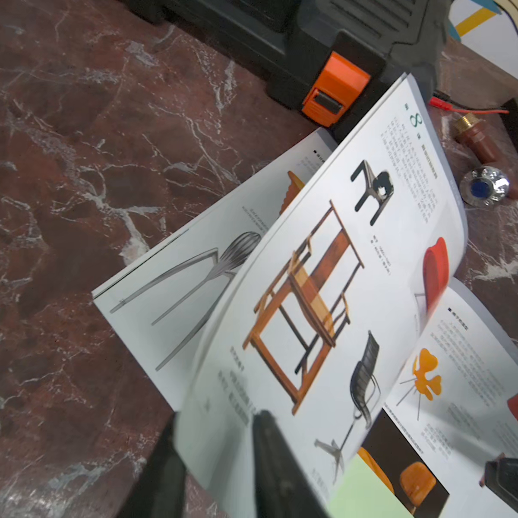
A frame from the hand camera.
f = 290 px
### Tell me the end-effector-frame translation to the pale green sticky note.
You'd move 4.0 in right, 5.7 in down and 1.9 in forward.

